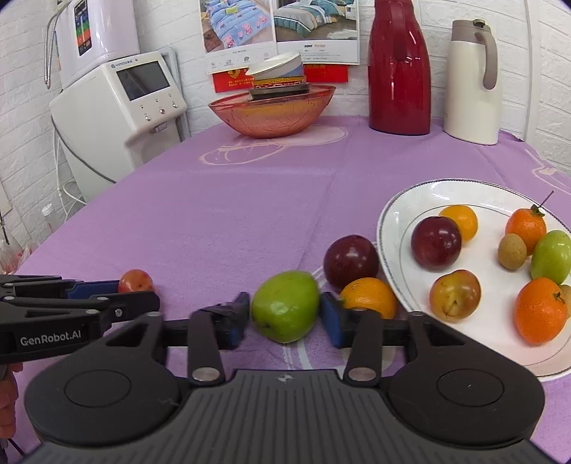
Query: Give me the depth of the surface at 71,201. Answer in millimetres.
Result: ~757 millimetres
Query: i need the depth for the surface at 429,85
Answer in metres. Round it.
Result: ~0.41 metres
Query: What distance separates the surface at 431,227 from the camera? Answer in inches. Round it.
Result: ~6 inches
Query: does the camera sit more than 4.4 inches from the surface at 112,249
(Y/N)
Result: Y
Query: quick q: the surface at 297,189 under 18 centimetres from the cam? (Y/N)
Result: N
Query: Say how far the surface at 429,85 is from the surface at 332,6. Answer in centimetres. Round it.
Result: ~27 centimetres
